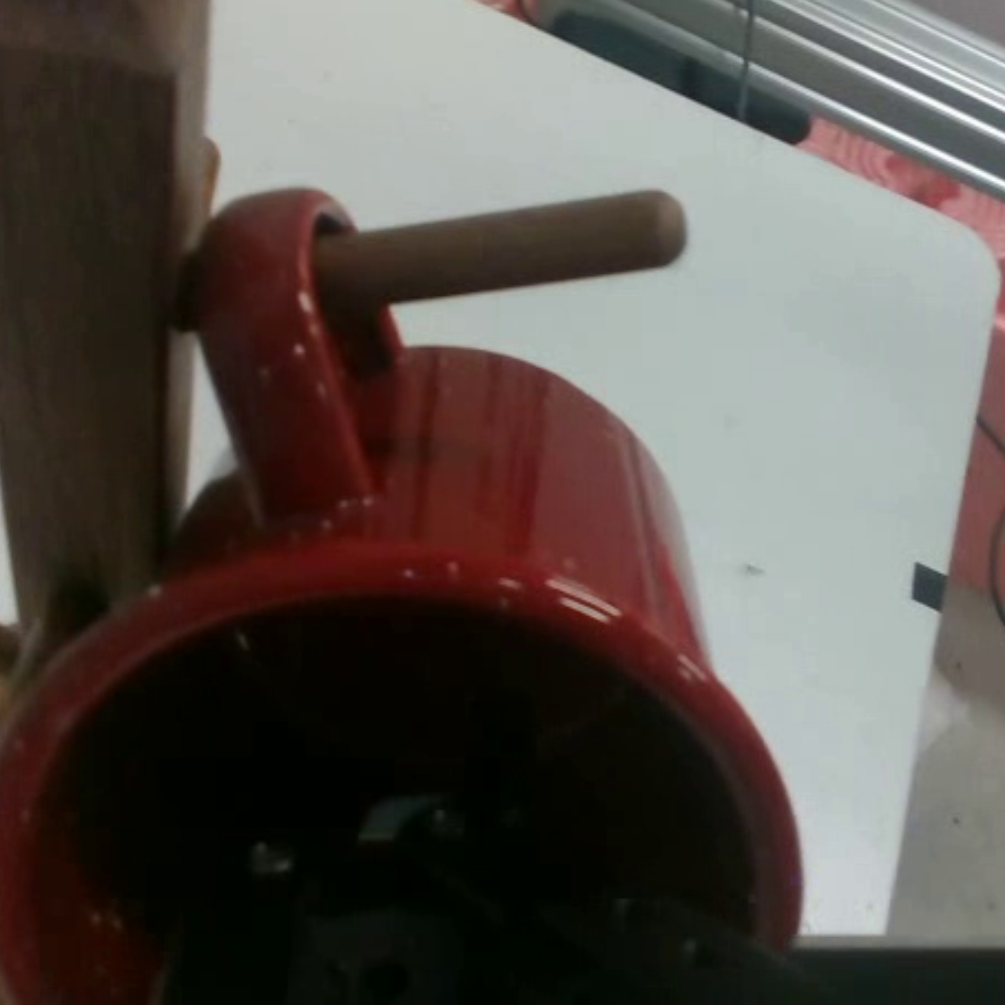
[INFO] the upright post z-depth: 15.1 cm
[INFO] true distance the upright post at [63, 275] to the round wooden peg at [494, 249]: 4.8 cm
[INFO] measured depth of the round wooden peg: 15.4 cm
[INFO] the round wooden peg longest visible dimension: 4.3 cm
